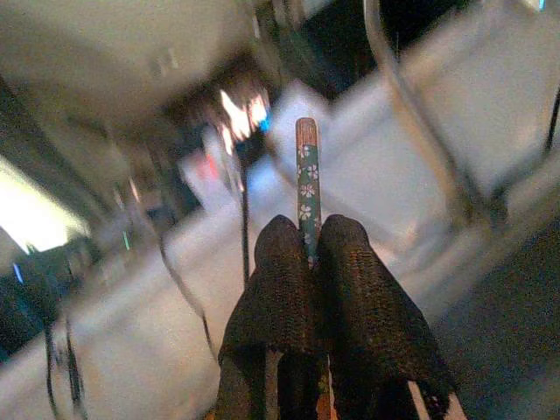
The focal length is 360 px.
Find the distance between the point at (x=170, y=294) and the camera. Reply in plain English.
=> Close to 46.4 cm.
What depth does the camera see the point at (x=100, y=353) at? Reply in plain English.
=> That's 46.9 cm.
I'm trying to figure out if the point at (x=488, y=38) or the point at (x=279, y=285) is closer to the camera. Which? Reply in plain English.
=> The point at (x=279, y=285) is closest.
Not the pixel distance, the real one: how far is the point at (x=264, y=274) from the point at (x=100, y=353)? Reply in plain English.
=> Just about 49.5 cm.
